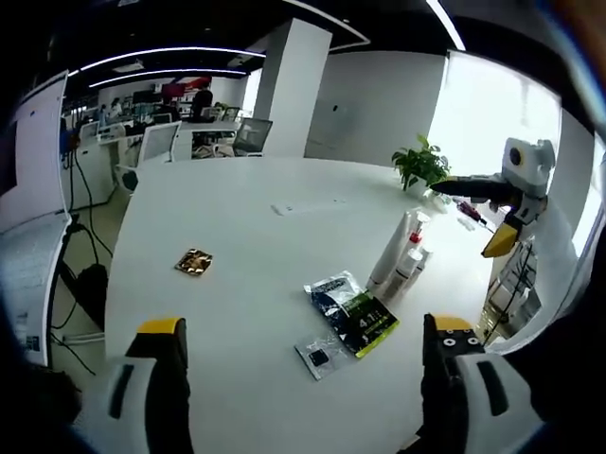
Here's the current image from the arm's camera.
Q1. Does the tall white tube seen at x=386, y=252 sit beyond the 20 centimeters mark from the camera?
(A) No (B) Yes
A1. (B)

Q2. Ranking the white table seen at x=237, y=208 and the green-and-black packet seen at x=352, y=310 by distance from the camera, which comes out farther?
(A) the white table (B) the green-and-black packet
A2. (A)

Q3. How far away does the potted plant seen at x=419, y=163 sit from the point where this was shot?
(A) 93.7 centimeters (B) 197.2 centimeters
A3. (A)

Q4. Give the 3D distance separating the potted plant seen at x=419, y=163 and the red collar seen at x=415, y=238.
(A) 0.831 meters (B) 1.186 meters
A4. (A)

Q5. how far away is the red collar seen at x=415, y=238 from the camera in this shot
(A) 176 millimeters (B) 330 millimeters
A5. (B)

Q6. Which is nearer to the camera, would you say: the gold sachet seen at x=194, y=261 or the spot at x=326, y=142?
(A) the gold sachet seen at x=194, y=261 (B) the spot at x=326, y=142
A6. (A)

